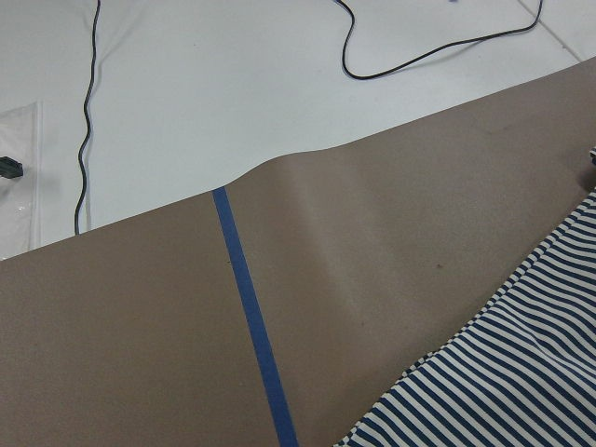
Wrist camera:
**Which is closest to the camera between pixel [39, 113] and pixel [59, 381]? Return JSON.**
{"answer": "pixel [59, 381]"}

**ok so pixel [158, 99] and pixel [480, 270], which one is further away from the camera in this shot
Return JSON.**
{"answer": "pixel [158, 99]"}

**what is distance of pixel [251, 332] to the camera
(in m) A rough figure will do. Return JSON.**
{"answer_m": 0.27}

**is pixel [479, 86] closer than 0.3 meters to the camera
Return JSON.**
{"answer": false}

